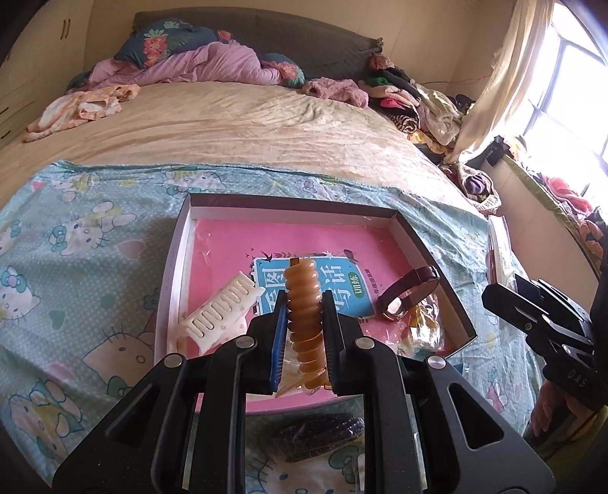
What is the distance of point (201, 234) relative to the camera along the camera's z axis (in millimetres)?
254

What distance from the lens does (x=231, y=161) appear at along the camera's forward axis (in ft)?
1.287

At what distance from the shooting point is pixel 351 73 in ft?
5.085

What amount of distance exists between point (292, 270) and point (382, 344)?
57mm

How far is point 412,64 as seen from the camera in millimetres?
1616

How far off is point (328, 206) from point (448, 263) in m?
0.229

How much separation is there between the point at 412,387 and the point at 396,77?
6.454 ft

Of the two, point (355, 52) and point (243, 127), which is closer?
point (243, 127)

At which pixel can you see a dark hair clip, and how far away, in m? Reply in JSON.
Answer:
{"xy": [319, 433], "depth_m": 0.126}

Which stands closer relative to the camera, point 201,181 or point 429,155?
point 201,181

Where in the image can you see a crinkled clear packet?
(426, 327)

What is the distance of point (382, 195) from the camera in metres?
0.445

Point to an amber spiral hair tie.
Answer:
(304, 296)

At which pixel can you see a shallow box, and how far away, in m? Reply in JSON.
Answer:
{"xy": [173, 274], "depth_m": 0.185}

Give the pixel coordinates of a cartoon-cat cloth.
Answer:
(76,266)

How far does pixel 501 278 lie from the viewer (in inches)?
4.43

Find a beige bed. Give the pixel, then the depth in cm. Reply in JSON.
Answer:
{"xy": [228, 122], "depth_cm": 54.7}

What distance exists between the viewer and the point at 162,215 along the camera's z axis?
0.828ft

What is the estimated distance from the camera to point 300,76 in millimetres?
1191

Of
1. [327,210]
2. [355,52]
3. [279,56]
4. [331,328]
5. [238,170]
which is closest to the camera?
[331,328]

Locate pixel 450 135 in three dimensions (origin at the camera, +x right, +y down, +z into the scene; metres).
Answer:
(1.079, -0.784, 1.347)

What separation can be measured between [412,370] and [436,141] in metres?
1.868

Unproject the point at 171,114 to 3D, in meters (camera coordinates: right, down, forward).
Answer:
(-0.384, -0.374, 0.530)
